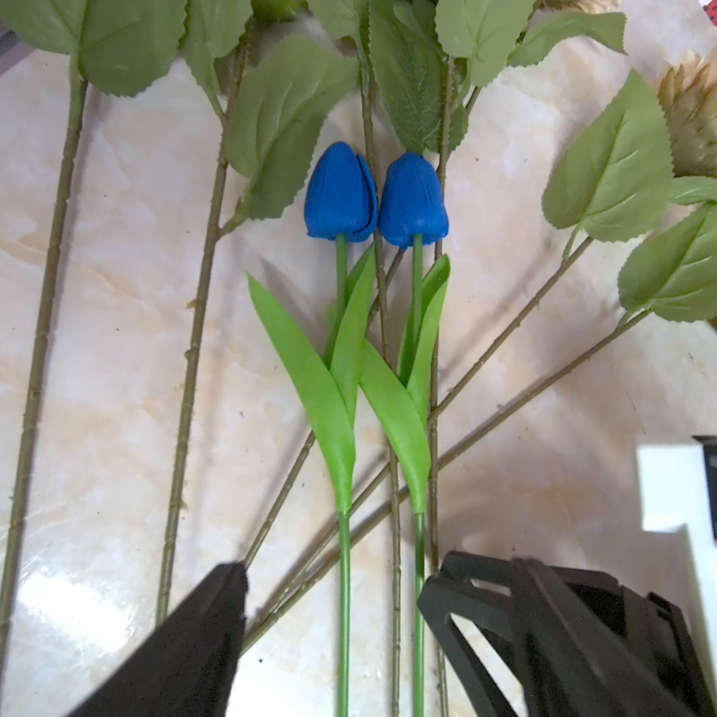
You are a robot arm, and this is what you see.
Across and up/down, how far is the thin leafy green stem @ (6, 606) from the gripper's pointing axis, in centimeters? 15cm left, 7cm down
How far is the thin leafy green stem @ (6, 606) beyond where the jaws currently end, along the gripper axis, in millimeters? Around 37mm
